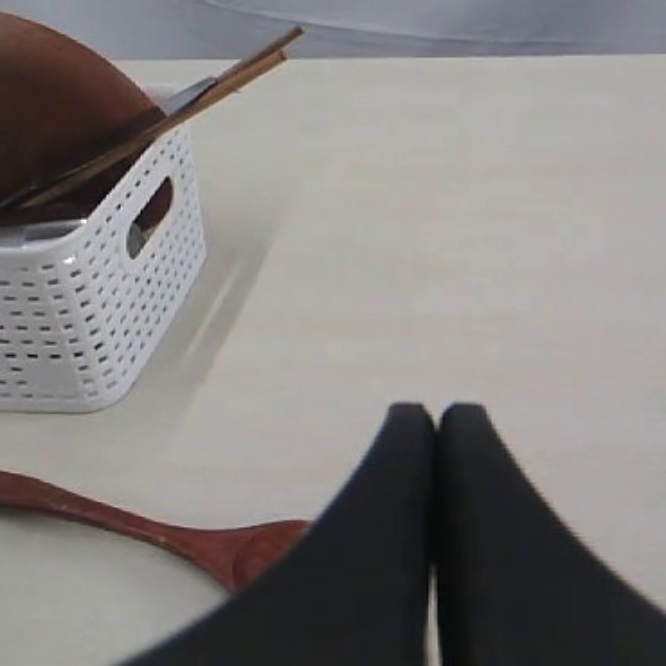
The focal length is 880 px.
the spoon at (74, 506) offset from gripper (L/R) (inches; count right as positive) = -5.0
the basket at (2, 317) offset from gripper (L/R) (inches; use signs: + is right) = -6.4
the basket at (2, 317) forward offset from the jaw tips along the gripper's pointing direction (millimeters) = 224
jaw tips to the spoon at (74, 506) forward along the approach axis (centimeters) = 18.2
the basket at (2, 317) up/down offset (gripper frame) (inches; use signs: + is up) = -3.0
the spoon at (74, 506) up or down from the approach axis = down
